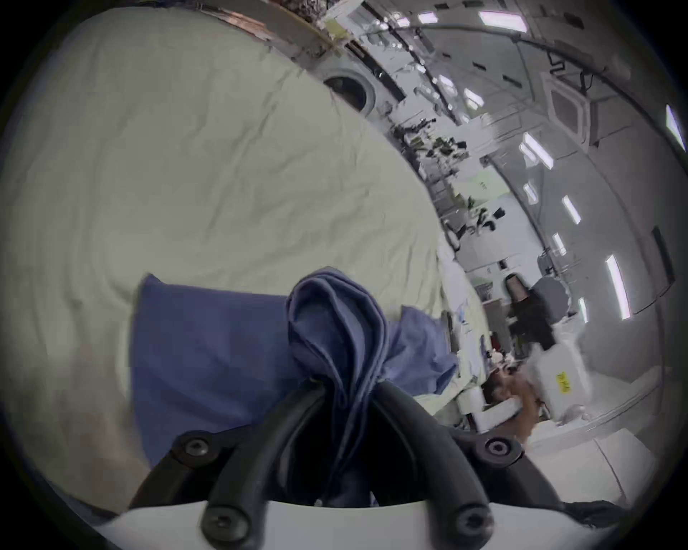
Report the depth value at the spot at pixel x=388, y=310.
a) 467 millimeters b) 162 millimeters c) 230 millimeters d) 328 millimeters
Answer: d) 328 millimeters
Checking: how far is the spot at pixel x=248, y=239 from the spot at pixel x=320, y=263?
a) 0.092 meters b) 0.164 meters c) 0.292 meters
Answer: a) 0.092 meters
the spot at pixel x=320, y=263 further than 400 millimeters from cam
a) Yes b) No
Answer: b) No
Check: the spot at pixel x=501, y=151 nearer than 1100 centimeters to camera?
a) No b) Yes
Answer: b) Yes
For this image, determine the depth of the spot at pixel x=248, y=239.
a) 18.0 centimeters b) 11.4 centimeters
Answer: a) 18.0 centimeters
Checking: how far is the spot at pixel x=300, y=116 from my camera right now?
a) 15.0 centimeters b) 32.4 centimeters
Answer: b) 32.4 centimeters
